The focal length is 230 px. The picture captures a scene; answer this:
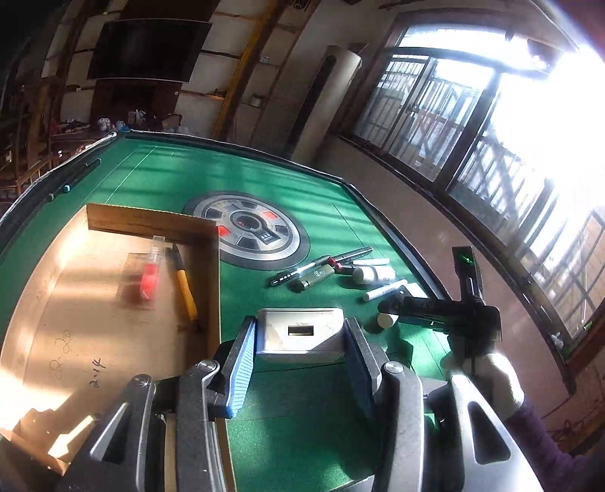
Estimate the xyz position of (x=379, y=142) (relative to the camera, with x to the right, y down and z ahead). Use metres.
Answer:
(0.701, -1.042, 1.752)

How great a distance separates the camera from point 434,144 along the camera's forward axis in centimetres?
125.5

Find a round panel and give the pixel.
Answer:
(249, 227)

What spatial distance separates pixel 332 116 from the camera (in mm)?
1931

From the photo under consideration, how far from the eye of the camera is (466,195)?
1.066 metres

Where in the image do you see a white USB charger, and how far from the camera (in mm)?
[300,343], 105 mm

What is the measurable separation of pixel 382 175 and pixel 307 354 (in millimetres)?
1683

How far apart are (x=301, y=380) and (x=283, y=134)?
239.6 centimetres

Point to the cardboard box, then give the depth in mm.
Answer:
(151,223), 263 mm

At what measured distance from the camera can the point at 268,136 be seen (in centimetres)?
213.0

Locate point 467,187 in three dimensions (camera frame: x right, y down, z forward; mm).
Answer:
(997, -435, 1057)

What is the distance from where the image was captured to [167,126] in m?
1.751

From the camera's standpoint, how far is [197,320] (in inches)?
8.46

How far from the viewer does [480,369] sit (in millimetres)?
176

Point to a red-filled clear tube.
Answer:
(151, 273)

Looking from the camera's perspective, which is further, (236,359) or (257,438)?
(257,438)

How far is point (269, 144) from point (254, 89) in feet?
2.065

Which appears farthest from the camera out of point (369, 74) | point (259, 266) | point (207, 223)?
point (369, 74)

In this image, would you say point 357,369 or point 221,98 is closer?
point 357,369

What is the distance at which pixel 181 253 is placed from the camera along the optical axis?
0.274 meters

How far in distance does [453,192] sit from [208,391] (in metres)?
1.538
